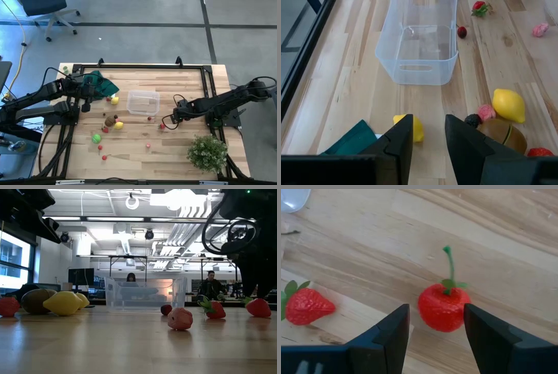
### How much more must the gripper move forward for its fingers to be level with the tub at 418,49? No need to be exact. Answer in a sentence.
In the pointing direction, the distance still to close between the jaws and the tub at 418,49 is 30 cm.

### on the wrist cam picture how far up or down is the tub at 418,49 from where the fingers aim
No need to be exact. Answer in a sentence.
The end-effector-frame vertical offset from the gripper line to the tub at 418,49 comes out to 2 cm up.

